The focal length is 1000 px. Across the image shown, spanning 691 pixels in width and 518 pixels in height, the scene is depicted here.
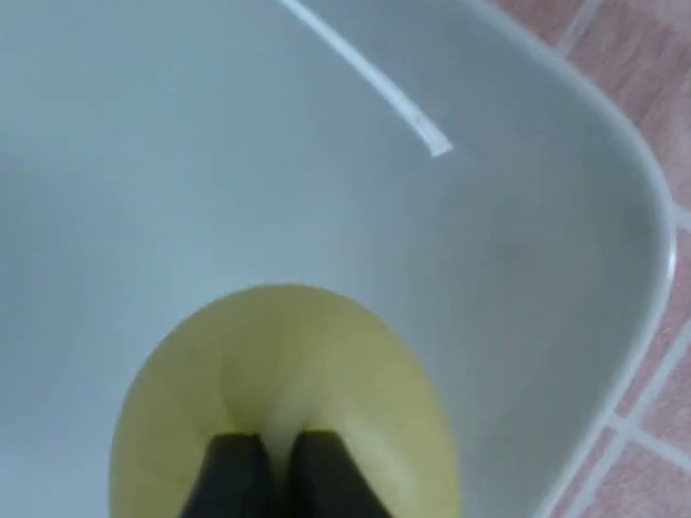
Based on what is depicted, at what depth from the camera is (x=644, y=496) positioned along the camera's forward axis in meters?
0.20

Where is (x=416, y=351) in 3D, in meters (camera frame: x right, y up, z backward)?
(0.013, -0.017, -0.192)

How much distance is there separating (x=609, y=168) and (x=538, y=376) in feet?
0.13

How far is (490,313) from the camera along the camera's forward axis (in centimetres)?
18.8

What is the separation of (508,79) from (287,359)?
0.07m

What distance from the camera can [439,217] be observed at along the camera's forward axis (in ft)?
0.62

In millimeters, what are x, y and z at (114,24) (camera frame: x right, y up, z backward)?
(-45, 46, -192)

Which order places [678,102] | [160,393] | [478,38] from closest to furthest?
[160,393]
[478,38]
[678,102]

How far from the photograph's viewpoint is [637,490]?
203mm

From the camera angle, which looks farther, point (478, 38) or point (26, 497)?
point (26, 497)

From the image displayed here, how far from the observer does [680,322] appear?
0.20 m

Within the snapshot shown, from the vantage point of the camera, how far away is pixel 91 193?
0.639ft

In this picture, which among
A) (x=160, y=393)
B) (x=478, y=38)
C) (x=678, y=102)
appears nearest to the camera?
(x=160, y=393)

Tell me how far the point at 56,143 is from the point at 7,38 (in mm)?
23

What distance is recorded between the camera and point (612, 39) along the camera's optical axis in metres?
0.20

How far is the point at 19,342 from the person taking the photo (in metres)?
0.20

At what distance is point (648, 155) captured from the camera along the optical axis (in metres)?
0.19

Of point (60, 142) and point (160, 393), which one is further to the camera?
point (60, 142)

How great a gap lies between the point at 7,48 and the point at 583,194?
112 millimetres

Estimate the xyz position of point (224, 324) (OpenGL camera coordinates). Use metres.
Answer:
(-0.016, -0.009, -0.133)

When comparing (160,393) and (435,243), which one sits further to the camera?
(435,243)

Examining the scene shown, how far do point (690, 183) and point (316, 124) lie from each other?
7.1 centimetres

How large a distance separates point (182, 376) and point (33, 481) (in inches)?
3.47
